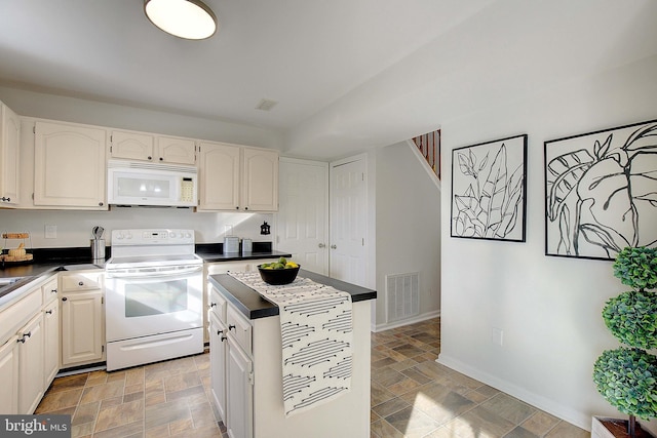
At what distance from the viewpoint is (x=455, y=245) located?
111 inches

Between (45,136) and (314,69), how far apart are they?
8.13 feet

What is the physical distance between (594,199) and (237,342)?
2.31m

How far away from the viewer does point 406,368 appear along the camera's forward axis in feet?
9.13

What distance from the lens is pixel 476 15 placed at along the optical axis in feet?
5.71

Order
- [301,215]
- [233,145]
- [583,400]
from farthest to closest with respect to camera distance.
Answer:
[301,215] > [233,145] > [583,400]

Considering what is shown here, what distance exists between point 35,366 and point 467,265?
3.34 m

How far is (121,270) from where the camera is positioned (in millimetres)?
2707

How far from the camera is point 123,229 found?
3.27 meters

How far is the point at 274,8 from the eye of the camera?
1.76 meters

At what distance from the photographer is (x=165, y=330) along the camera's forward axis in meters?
2.90

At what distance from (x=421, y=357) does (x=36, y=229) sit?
3.96 metres

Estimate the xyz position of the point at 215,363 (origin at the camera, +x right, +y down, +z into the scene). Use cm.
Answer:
(-77, 98, 207)

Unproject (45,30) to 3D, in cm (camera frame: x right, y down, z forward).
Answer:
(-182, -121, 195)

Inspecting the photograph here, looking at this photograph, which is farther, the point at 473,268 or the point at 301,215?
the point at 301,215

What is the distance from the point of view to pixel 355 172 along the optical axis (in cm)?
407

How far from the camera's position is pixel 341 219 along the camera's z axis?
4301 mm

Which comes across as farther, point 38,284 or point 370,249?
point 370,249

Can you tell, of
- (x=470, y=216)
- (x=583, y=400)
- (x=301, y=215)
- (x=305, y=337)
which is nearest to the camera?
(x=305, y=337)

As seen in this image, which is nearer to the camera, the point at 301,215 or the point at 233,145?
the point at 233,145

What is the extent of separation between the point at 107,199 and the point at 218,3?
7.34 feet

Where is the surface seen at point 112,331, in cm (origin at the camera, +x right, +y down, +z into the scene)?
(-192, 100, 271)

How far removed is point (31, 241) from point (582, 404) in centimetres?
471
